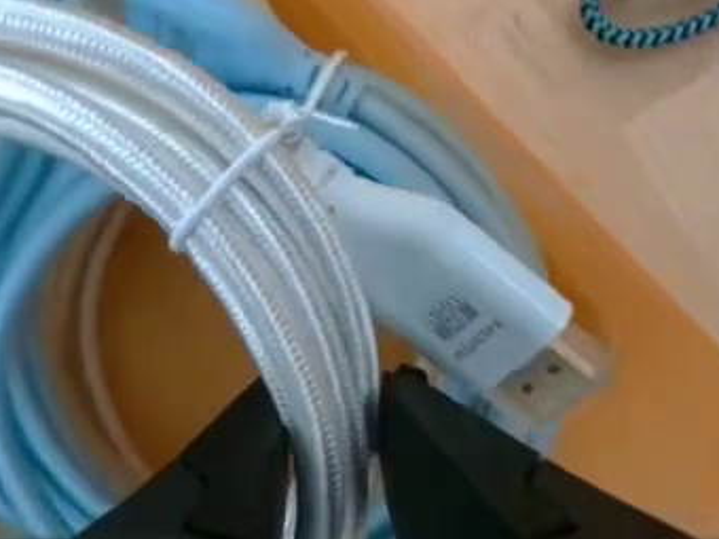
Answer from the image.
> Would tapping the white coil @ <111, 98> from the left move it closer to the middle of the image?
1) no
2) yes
2
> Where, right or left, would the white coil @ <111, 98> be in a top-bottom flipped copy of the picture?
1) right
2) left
2
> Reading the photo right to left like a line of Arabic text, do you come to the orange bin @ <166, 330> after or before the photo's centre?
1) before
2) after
2
